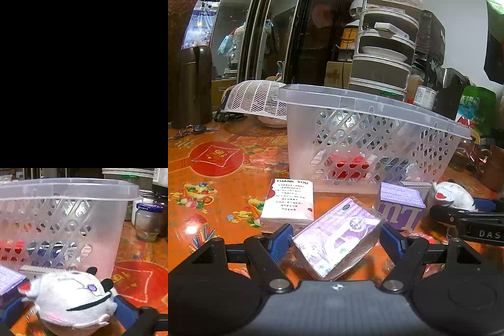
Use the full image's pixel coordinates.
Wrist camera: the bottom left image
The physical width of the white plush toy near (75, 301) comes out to 5.3 cm.
